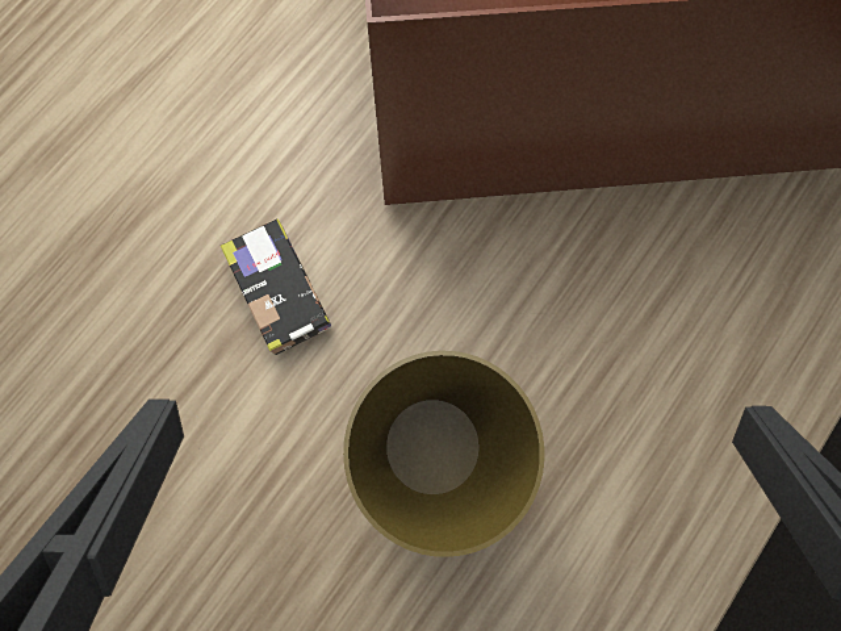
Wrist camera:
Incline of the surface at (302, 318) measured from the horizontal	0°
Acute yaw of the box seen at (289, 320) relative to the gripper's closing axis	62°
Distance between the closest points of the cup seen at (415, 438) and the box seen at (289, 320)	5 cm
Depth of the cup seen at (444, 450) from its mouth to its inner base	10 cm
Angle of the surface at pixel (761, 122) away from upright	0°
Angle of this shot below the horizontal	79°
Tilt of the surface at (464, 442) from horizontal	0°
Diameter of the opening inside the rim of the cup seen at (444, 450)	7 cm
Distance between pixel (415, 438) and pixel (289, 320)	9 cm
